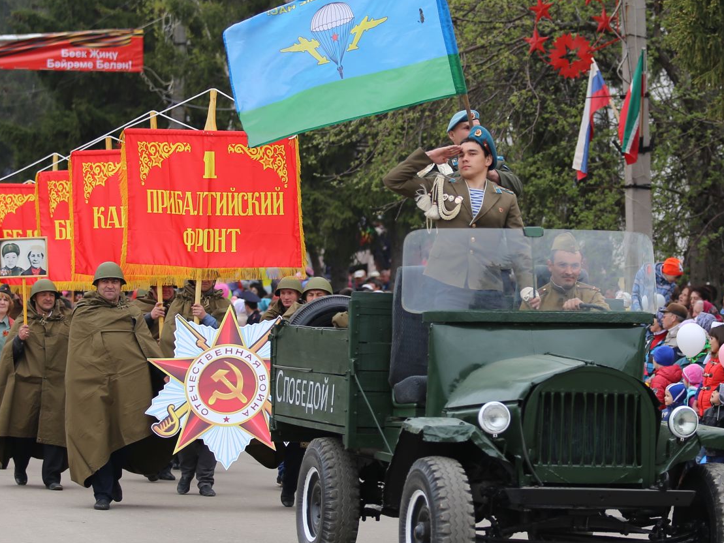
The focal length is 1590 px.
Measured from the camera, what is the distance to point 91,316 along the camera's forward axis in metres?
14.0

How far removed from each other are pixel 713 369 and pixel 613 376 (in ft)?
20.7

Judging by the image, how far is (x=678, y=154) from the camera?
2236 cm

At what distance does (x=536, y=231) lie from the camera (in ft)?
29.1

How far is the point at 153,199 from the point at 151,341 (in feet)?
10.3

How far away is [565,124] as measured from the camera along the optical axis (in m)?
22.3

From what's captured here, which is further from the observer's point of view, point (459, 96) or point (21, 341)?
point (21, 341)

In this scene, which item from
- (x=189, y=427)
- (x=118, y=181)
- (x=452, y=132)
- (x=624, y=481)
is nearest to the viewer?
(x=624, y=481)

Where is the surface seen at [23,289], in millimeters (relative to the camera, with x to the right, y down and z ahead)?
(-4589, 241, 21922)

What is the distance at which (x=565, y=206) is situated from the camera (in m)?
23.9

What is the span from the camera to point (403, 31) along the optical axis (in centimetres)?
1088

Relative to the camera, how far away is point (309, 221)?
36919 mm

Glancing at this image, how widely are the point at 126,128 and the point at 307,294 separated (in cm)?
343

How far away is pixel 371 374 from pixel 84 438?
492cm

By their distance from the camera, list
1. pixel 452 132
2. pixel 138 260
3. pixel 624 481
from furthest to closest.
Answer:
pixel 138 260, pixel 452 132, pixel 624 481

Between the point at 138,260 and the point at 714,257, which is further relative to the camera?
the point at 714,257

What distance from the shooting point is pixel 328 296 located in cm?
1131

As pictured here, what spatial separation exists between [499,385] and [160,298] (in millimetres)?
8981

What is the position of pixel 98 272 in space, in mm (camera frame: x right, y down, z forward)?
(-2314, 7, 14169)

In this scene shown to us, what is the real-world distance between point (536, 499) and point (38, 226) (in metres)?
16.8

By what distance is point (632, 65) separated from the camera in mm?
15986

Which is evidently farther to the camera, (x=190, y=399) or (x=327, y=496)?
(x=190, y=399)

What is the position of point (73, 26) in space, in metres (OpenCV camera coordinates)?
(-7.68, -6.54, 42.76)
